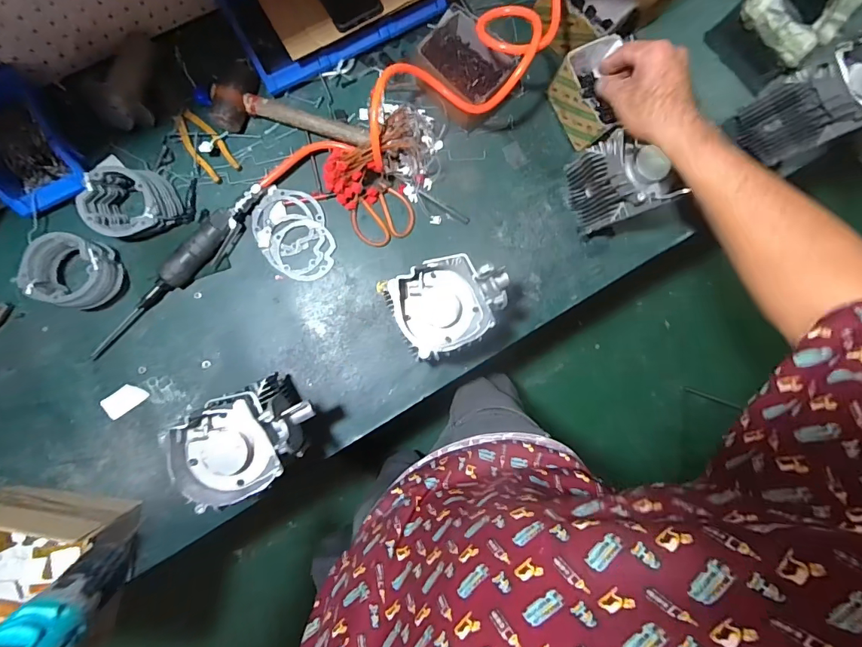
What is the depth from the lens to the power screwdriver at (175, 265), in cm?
68.5
